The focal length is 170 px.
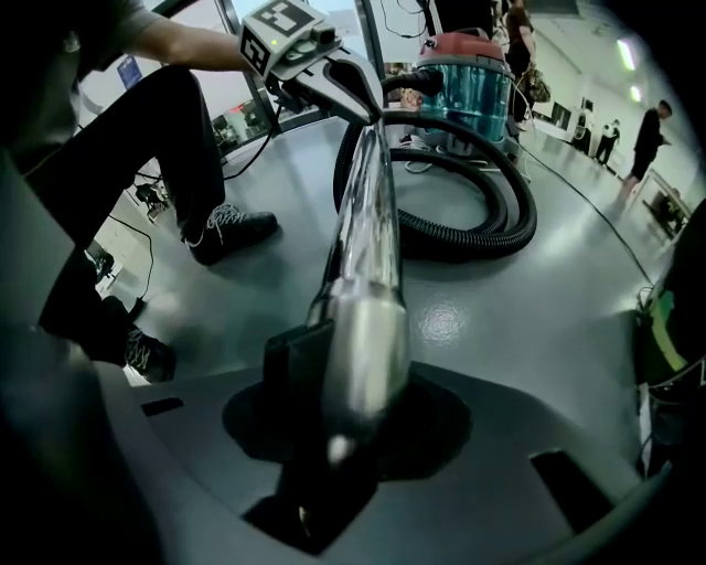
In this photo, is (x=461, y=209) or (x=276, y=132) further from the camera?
(x=276, y=132)

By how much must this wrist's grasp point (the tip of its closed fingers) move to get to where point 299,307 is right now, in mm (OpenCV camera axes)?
(-78, 1, 173)

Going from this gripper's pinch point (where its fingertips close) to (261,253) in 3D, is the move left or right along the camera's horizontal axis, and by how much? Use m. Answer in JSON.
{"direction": "left", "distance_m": 0.207}

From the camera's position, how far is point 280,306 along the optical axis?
287mm

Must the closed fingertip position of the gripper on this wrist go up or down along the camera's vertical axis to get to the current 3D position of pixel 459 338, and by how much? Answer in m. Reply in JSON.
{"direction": "down", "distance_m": 0.034}

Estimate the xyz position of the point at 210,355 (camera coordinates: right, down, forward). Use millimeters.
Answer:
(-275, 158, 255)

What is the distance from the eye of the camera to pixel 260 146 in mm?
1687

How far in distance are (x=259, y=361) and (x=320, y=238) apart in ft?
0.895

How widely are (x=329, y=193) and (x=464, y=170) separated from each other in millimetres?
397

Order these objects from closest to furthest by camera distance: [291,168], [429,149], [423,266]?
[423,266] < [429,149] < [291,168]

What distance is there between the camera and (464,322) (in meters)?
0.210

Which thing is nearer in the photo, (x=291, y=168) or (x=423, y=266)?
(x=423, y=266)

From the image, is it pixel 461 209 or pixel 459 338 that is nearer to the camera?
pixel 459 338

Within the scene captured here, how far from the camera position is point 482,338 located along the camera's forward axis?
0.191m

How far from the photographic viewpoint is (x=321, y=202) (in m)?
0.459

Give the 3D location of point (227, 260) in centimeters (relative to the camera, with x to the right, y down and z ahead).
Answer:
(-33.6, -4.3, 40.2)

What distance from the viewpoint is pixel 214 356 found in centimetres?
25.2

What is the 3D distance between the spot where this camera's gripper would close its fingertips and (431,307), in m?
0.185

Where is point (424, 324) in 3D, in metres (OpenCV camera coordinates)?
(0.109, 0.070, 0.223)

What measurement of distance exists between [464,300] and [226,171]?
2.126 m

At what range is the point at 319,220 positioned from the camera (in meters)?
0.411

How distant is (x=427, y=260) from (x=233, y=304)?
0.400m

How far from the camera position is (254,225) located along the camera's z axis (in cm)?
36.8

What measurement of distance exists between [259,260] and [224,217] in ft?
0.495

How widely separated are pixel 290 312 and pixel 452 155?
2.028ft

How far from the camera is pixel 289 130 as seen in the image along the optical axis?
1871mm

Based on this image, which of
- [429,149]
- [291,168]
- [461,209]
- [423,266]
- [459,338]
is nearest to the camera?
[459,338]
